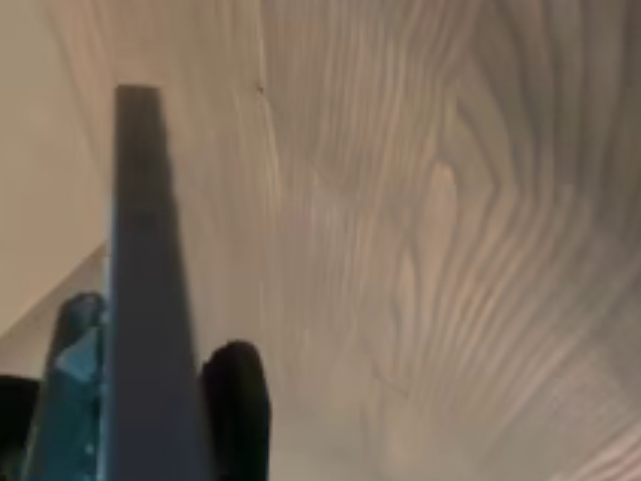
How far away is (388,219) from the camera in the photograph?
1.497 feet

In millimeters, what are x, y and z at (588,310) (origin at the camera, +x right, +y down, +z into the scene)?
(101, 28, 398)

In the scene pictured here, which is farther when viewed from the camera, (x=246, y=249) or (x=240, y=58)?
(x=246, y=249)

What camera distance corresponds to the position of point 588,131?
1.052 feet

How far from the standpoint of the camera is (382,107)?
390mm

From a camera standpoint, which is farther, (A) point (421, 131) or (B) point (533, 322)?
(B) point (533, 322)

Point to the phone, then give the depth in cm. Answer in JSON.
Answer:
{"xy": [152, 403], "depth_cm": 9.4}

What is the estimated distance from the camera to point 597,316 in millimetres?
396

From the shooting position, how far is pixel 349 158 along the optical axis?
43.9 cm

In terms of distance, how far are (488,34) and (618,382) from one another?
176 millimetres

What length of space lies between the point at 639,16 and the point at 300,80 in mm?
168

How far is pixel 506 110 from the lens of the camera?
1.115ft

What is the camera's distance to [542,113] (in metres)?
0.33

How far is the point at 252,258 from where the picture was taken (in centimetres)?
62.9

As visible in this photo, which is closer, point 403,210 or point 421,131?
point 421,131

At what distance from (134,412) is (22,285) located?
68.5 centimetres

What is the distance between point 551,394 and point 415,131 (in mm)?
159

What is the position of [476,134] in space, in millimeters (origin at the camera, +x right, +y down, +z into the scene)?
(52, -36, 362)
